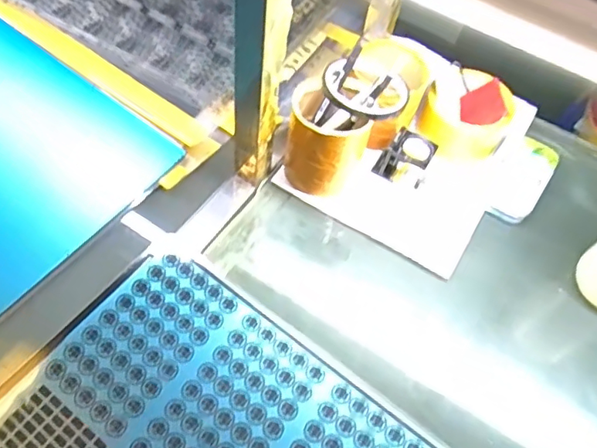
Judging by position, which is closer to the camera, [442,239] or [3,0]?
[442,239]

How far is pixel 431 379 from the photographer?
485mm

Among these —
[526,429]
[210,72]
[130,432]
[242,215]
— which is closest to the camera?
[130,432]

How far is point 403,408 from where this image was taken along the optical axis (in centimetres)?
47.1

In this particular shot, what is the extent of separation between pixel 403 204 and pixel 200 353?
10.68 inches

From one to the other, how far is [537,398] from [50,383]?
43.4 cm

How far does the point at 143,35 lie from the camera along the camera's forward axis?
2.214ft

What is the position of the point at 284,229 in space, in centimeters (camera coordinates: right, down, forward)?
(-1.5, 0.6, 56.1)

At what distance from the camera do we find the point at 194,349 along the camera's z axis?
1.565ft

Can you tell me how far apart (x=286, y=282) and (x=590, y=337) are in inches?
12.06

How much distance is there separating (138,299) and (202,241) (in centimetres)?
8.8

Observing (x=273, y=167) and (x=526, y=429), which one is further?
(x=273, y=167)

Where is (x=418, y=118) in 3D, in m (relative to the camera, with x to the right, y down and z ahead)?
(0.141, -0.123, 0.634)

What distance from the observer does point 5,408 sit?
43.3cm

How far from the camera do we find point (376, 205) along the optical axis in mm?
590

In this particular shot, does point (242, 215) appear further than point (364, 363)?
Yes

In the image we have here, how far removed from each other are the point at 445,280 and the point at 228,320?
0.724 ft

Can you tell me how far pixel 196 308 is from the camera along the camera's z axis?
1.633 feet

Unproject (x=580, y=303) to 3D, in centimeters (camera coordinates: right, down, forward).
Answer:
(28.7, 8.1, 55.9)

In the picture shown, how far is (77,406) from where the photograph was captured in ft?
1.45

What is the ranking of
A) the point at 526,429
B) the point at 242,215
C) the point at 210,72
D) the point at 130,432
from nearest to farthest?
the point at 130,432, the point at 526,429, the point at 242,215, the point at 210,72

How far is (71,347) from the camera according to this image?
46.5 cm

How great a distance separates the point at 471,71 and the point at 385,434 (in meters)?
0.42
